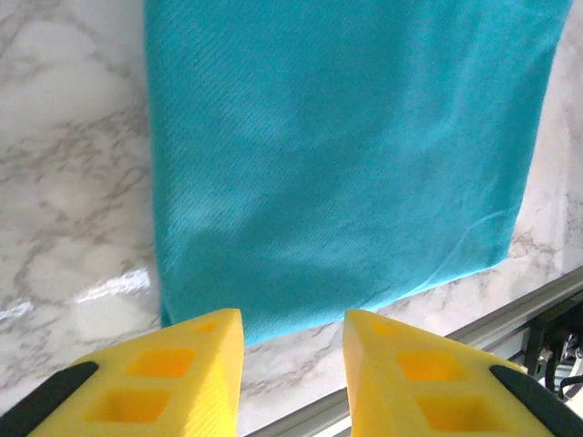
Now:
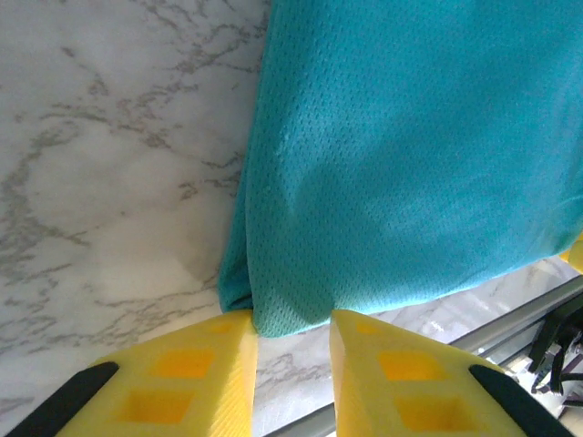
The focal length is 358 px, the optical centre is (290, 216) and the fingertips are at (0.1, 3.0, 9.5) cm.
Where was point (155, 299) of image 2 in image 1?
[117, 335]
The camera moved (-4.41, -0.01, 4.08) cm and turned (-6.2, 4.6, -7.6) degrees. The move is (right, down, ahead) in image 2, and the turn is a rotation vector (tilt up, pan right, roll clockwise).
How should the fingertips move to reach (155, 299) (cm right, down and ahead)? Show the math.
Same point in image 1: (117, 335)
Lens distortion: small
With the camera's turn undone = (117, 335) rotated by (6.2, -4.6, 7.6) degrees = (73, 272)
Shift in x = 73 - 155 = -82 px
Pixels from centre = 73 - 290 = -217 px
Depth = (focal length * move right - pixels from centre * move ahead) / shift = (358 * (-4.41) - (-217) * 4.08) / (-82) = (-1578.78 - (-885.36)) / (-82) = -693.42 / (-82) = 8.5 cm
Right of the camera = (x - centre x) * depth / focal length = (155 - 290) * 8.5 / 358 = -3.2 cm
Down from the camera = (y - centre y) * depth / focal length = (299 - 216) * 8.5 / 358 = 2.0 cm
From the fingertips = (right, down, depth) - fingertips = (-3.2, 2.0, 8.5) - (0.1, 3.0, 9.5) = (-3.3, -1.0, -1.0) cm
Between the fingers? maybe
